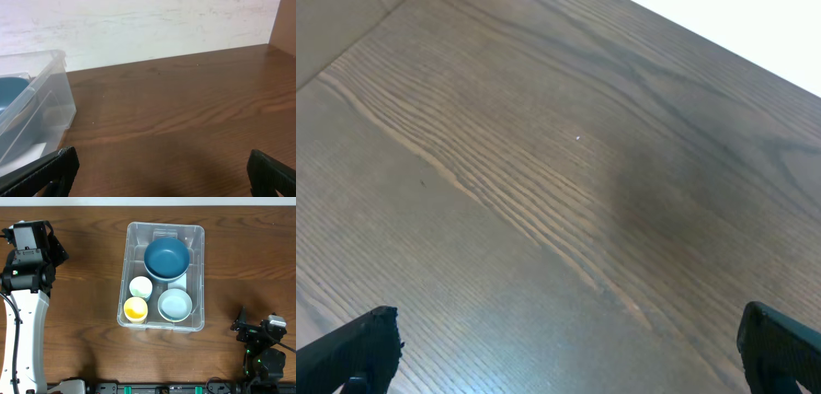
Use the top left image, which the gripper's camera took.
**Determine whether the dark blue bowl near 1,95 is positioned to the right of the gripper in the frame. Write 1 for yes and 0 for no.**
0

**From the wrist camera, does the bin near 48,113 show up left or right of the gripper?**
left

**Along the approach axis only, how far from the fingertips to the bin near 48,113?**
178 millimetres

